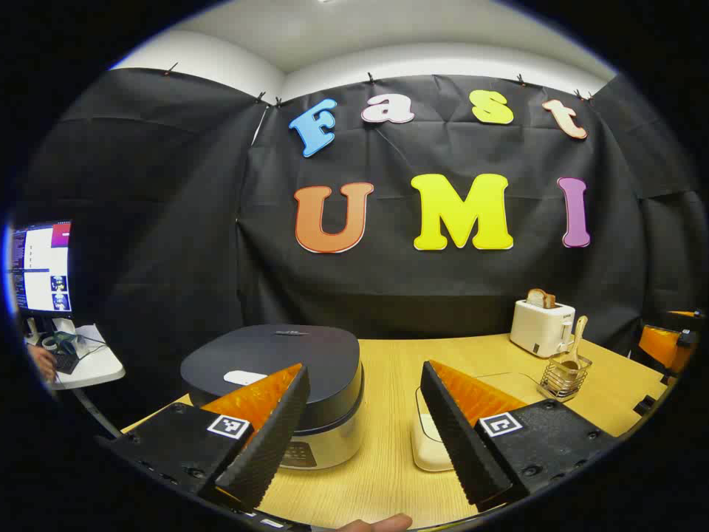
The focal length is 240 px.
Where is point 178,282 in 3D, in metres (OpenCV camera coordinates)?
(-0.657, 0.067, 0.690)

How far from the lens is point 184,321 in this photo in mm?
694

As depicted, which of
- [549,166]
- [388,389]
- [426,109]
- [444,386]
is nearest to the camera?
[444,386]

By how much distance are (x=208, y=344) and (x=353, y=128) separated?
947mm

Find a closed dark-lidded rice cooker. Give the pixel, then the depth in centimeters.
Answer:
(297,351), 25.5 centimeters

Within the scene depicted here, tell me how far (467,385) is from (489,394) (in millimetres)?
15

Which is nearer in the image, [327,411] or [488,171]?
[327,411]

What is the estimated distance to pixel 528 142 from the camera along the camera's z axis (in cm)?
56.4

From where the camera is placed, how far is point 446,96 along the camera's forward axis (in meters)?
0.669

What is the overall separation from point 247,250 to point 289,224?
0.228 m

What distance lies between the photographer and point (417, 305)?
72.9 centimetres

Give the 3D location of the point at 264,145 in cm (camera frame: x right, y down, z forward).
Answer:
(-43.6, -63.9, 91.4)

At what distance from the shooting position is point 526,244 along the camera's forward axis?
606mm

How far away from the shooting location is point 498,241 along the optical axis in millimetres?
637

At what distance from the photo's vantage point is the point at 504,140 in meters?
0.600

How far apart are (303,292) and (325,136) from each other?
0.724 m

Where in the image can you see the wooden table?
[385, 465]

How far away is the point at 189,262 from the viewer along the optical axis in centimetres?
72.9

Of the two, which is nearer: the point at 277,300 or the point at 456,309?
the point at 456,309
